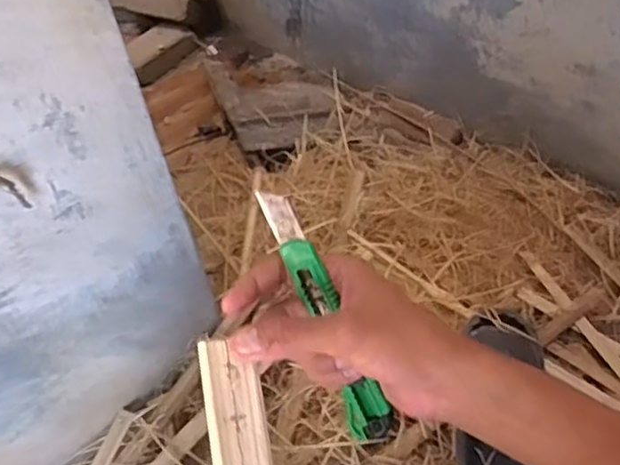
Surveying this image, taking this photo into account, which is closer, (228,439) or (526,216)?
(228,439)

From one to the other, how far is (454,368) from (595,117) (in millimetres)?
946

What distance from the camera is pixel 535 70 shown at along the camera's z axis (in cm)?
119.2

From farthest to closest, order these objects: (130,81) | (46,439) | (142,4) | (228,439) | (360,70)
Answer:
1. (142,4)
2. (360,70)
3. (46,439)
4. (130,81)
5. (228,439)

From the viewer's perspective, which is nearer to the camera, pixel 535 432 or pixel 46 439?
pixel 535 432

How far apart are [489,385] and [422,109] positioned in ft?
3.667

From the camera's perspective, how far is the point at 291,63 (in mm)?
1664

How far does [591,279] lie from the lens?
3.563 feet

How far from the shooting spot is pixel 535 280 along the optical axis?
1079mm

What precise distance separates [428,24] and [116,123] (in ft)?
2.472

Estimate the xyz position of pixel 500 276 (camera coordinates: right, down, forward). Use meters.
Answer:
(0.321, 0.075, 1.095)

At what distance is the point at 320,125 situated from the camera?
1391 millimetres

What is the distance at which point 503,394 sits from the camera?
368 millimetres

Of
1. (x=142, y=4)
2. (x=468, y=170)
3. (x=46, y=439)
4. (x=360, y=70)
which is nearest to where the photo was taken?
(x=46, y=439)

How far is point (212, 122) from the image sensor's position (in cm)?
149.8

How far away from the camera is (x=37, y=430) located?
0.912 metres

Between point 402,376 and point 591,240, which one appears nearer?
point 402,376

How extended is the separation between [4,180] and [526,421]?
0.545 m

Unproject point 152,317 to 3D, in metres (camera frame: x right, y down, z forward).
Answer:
(-0.225, 0.125, 0.985)

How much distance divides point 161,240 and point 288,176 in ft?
1.317

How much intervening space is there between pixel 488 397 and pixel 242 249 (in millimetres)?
859

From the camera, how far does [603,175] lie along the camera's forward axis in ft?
4.024

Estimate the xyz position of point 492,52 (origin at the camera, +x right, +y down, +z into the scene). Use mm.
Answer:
(343, -337, 1234)
